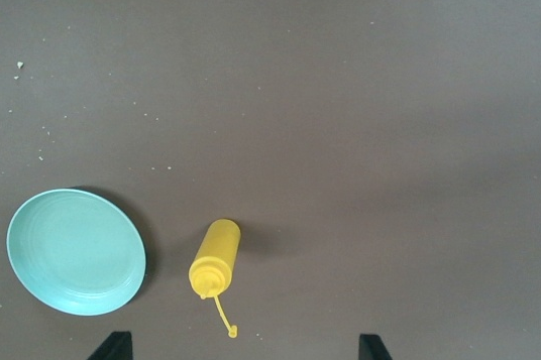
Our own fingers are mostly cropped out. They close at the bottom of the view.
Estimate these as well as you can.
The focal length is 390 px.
| the yellow plastic squeeze bottle at (213, 265) distance (gripper tips) | 27 centimetres |
